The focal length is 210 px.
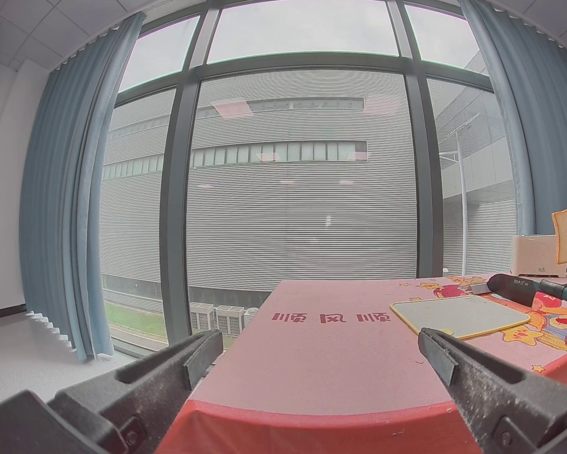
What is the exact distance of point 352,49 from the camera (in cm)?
111.6

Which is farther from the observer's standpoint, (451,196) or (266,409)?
(451,196)

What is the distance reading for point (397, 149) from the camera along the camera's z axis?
1.057m

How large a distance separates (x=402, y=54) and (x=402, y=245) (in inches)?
49.61

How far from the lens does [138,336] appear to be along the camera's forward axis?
4.344 feet

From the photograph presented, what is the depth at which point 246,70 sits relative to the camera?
1221mm

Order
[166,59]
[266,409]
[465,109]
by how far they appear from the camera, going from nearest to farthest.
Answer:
[266,409]
[465,109]
[166,59]

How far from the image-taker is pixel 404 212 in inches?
41.14

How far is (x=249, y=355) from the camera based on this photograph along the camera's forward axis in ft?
0.874

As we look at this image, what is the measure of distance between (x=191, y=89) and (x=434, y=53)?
1699 mm

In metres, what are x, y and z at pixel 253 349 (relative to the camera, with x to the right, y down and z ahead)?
(-0.047, 0.175, 0.282)

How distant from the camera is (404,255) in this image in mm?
1038

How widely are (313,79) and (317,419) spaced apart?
1493mm

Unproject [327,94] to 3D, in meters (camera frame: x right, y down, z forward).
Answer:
(0.244, -0.803, 1.139)

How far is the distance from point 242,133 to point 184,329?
4.092 ft

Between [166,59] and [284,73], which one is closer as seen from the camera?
[284,73]

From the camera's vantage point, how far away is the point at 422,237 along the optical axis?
0.985 m

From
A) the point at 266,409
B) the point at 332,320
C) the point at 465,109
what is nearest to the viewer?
the point at 266,409

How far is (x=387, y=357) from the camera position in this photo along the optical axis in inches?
9.20

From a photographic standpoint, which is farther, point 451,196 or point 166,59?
point 166,59

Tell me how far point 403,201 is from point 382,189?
13.1 centimetres

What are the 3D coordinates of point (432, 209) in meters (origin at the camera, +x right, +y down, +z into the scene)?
(0.742, -0.088, 0.908)

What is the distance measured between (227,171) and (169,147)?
1.245 feet
